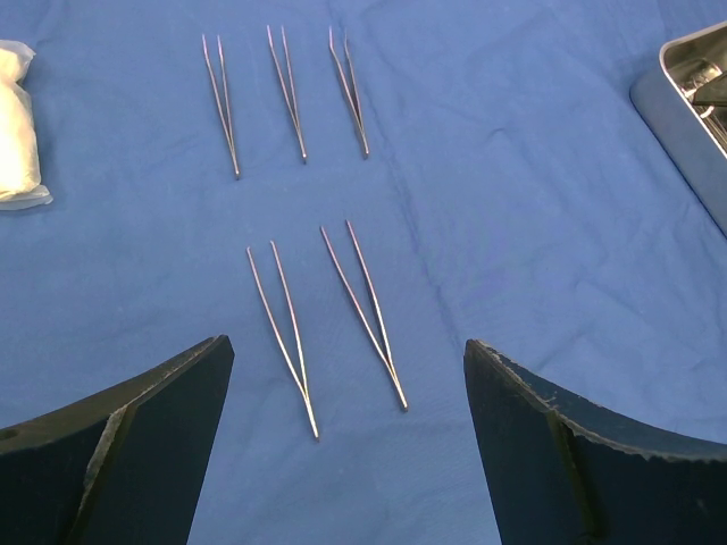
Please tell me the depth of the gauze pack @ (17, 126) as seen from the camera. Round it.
It's roughly 27 cm from the lens.
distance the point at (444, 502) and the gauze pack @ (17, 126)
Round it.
That's roughly 35 cm.
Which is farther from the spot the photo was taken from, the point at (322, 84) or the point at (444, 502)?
The farther one is the point at (322, 84).
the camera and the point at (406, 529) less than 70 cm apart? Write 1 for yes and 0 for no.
1
